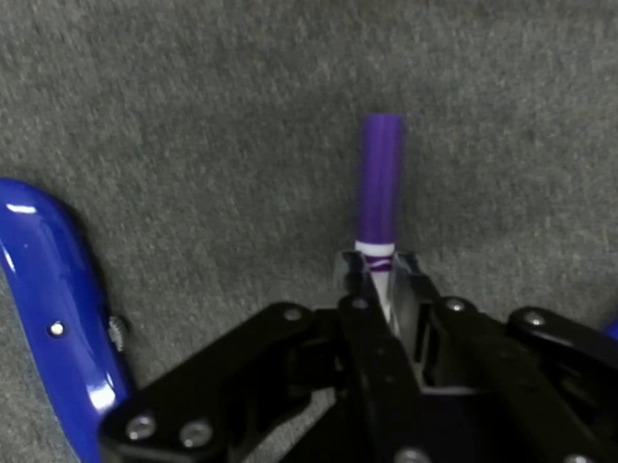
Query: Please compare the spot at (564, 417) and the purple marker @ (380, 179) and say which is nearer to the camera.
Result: the spot at (564, 417)
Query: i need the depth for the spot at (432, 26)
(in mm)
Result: around 166 mm
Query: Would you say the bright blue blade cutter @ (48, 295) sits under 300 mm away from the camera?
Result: yes
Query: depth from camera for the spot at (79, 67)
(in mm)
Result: around 165 mm
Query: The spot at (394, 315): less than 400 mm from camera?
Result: yes
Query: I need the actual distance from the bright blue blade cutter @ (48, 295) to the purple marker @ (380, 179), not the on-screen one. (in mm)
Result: around 126 mm
